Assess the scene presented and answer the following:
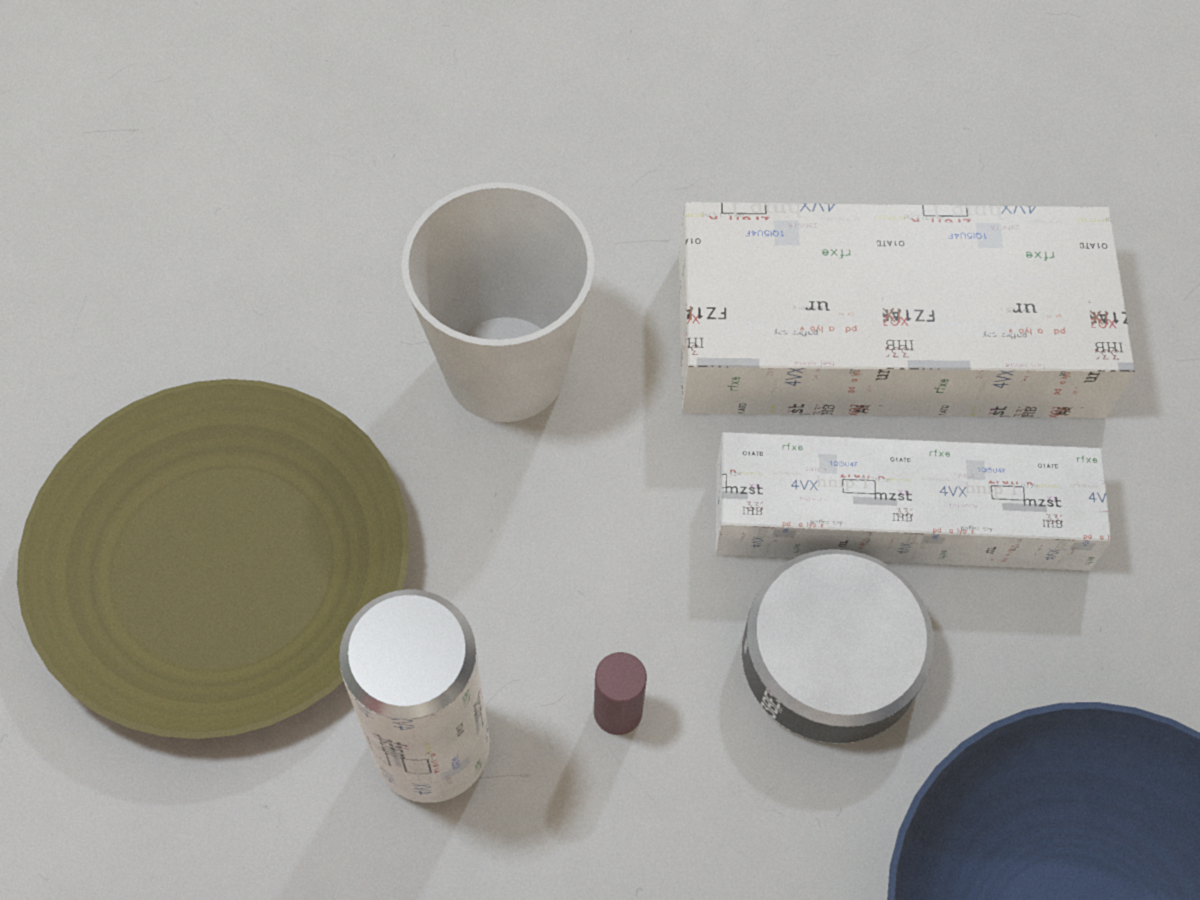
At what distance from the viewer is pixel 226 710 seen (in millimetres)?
765

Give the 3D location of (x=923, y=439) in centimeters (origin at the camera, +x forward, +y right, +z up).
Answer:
(85.0, 16.2, 0.5)

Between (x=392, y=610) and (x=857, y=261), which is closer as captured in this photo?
(x=392, y=610)

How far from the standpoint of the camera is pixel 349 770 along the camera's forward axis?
0.771 meters

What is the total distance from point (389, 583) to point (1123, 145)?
1.546 ft

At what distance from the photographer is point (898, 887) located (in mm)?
710

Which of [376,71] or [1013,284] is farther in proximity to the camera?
[376,71]

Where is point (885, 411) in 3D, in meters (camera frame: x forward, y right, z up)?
(0.851, 0.143, 0.019)

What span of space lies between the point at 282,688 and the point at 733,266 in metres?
0.296

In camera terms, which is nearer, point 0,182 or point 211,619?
point 211,619

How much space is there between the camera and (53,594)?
0.788 metres

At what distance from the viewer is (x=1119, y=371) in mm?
813

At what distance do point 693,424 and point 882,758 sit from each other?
19.0 cm

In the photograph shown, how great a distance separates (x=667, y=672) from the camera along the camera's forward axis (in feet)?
2.605

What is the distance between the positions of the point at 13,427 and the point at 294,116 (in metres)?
0.229

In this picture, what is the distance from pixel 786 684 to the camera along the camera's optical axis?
75.6 cm

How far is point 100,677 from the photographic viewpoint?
0.771 metres

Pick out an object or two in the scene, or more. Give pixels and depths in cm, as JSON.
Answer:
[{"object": "cylinder", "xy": [619, 693], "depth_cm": 73.6}, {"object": "box", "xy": [901, 310], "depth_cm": 82.5}]
